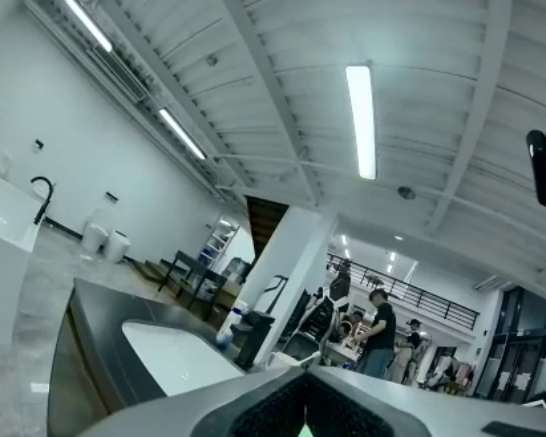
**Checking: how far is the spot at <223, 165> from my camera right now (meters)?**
4.07m

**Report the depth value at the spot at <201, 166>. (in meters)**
4.69m

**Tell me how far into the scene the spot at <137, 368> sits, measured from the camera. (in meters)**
0.28m

